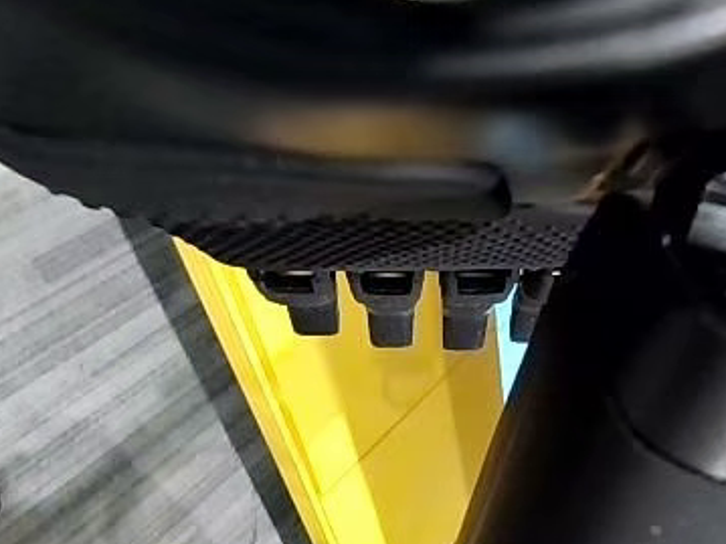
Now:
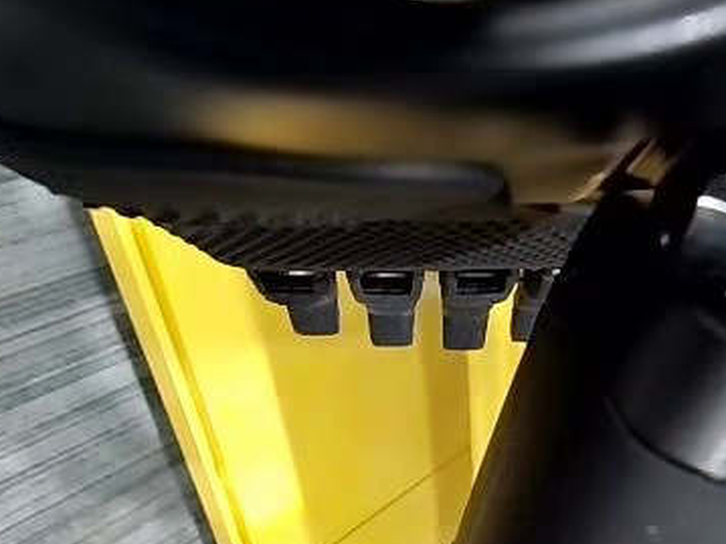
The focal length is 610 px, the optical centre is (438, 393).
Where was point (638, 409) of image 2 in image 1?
on the gripper
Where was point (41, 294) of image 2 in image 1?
[77, 248]
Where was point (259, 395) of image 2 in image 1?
hidden
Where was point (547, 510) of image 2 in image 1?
on the gripper
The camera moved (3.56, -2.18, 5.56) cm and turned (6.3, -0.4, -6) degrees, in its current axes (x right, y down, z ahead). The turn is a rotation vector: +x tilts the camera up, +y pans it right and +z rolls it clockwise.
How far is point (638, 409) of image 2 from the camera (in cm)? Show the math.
In image 1: it moves with the camera, so can't triangulate
Depth ≈ 5.4 cm
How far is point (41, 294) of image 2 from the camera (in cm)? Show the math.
In image 1: (77, 248)
Lens distortion: small
With the camera's turn undone = (77, 248) rotated by (-6.3, 0.4, 6) degrees = (104, 282)
Disparity in x = 104 - 41 = 63 px
Pixels from centre = 104 - 438 = -334 px
Depth = (focal length * move right - pixels from centre * move ahead) / disparity = (610 * 3.56 - (-334) * 5.56) / 63 = (2171.6 - (-1857.04)) / 63 = 4028.64 / 63 = 63.9 cm
